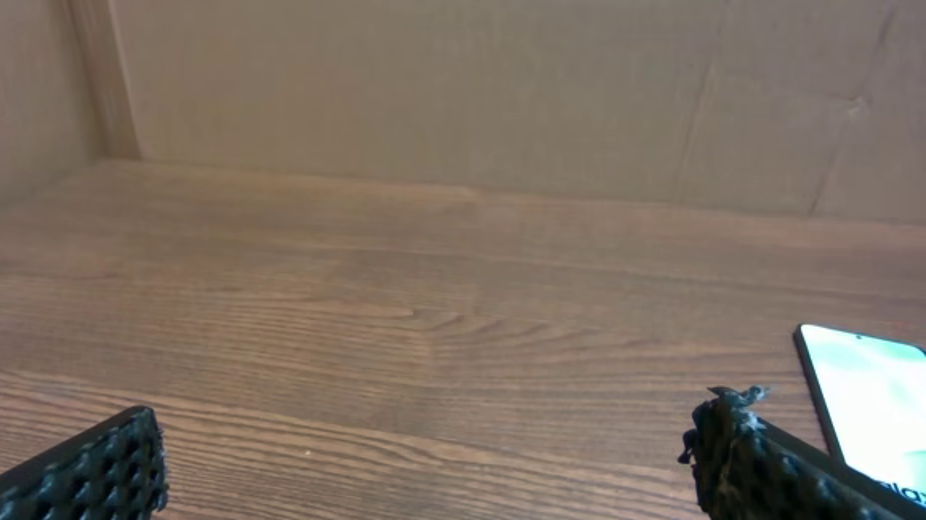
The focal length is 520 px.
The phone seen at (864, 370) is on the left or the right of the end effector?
The lateral correction needed for the phone seen at (864, 370) is to the right.

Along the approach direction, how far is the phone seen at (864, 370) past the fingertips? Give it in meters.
Looking down the gripper's axis, the fingertips are behind the phone seen at (864, 370) by 0.199 meters.

